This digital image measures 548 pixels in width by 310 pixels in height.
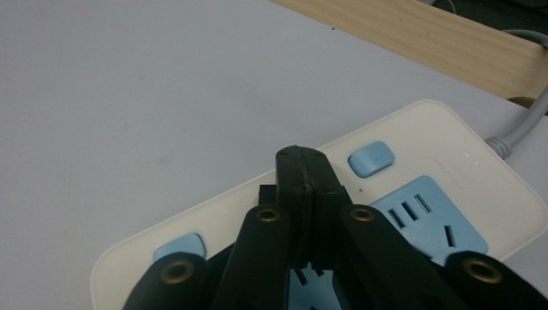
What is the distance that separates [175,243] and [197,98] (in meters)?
0.098

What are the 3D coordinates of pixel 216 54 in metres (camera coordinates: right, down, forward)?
(-0.039, -0.067, 0.190)

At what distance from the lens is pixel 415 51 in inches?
8.53

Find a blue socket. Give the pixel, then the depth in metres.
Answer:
(432, 216), 0.106 metres

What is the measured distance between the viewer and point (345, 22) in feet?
0.752

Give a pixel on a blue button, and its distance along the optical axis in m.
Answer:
[371, 158], 0.116 m

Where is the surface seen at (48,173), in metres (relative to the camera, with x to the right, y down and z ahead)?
(-0.120, 0.010, 0.149)

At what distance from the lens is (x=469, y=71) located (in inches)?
8.07

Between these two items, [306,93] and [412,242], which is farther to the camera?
[306,93]

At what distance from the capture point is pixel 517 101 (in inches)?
7.53

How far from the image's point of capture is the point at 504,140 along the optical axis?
134 millimetres

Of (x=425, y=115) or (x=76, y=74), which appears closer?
(x=425, y=115)

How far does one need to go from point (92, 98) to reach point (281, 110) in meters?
0.117

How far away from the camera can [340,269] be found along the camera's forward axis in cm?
7.1

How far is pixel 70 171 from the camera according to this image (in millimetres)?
150

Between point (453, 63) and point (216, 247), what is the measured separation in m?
0.215

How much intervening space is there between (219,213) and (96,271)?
1.85 inches

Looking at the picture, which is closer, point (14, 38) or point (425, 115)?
point (425, 115)

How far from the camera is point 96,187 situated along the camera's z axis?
0.474ft
